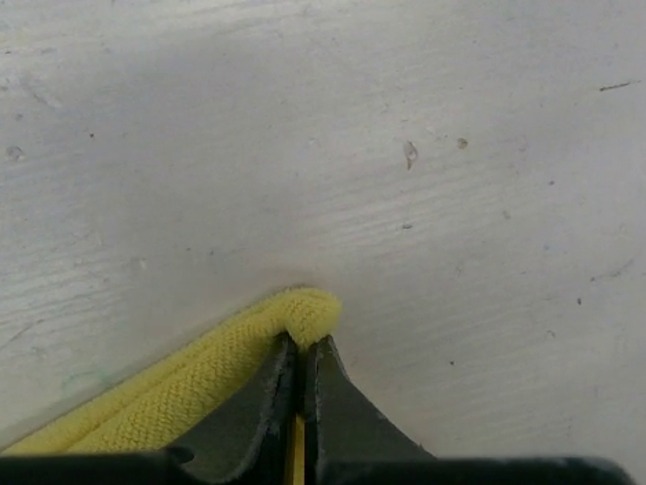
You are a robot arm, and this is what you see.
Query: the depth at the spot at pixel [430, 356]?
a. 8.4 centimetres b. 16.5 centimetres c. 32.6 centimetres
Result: b. 16.5 centimetres
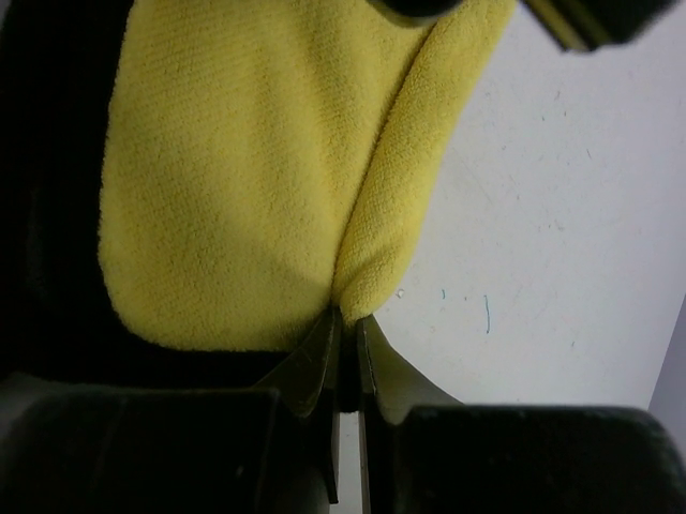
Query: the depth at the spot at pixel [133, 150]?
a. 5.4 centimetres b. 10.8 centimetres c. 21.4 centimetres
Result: b. 10.8 centimetres
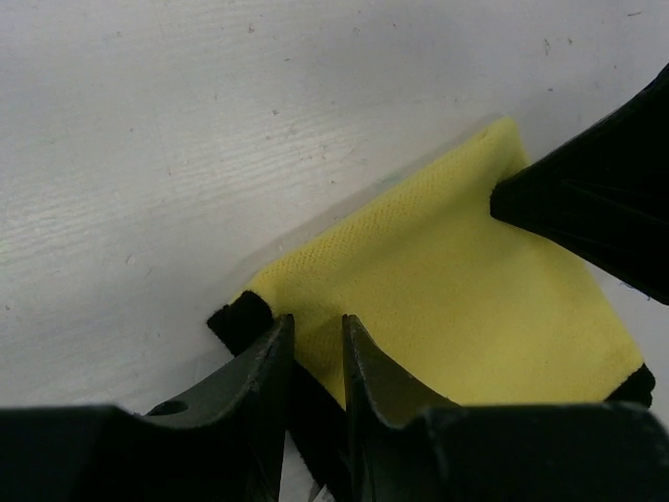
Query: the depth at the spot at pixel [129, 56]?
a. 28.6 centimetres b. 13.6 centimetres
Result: b. 13.6 centimetres
